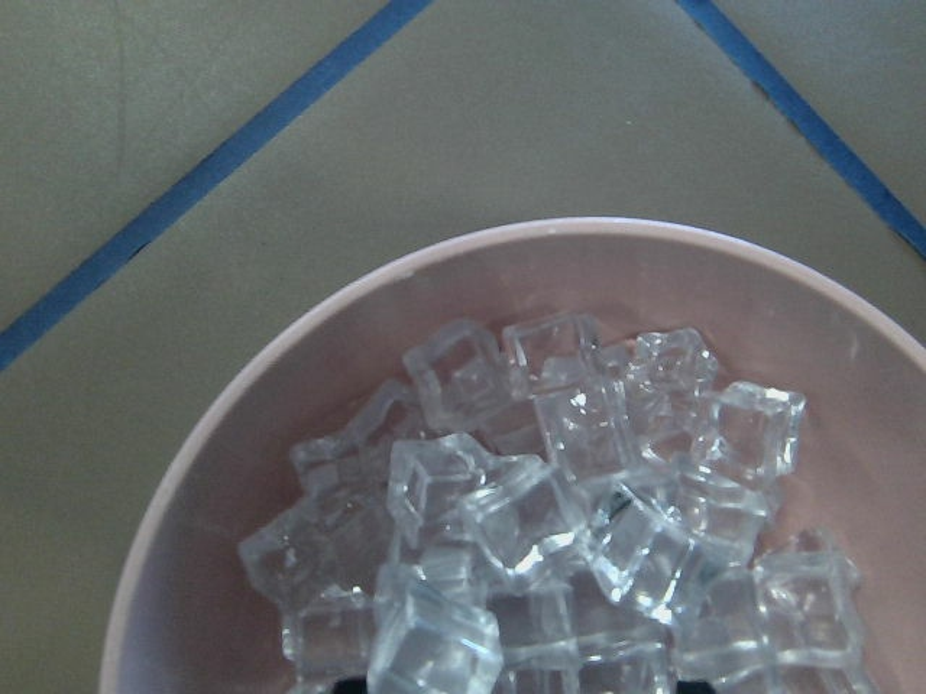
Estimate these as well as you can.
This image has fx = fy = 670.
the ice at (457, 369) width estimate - 1.0 inches
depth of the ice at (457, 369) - 7.3 inches
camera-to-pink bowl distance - 6.1 inches
